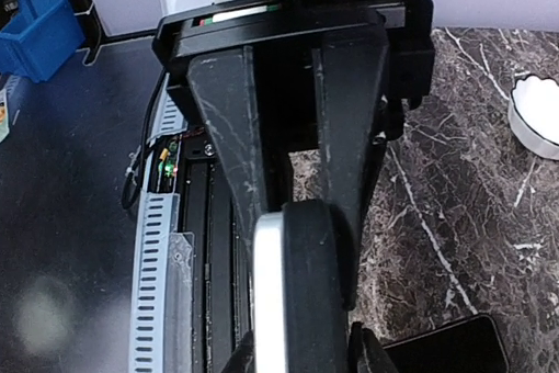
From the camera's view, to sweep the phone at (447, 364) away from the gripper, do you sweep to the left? no
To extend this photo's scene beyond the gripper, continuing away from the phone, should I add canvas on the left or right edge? left
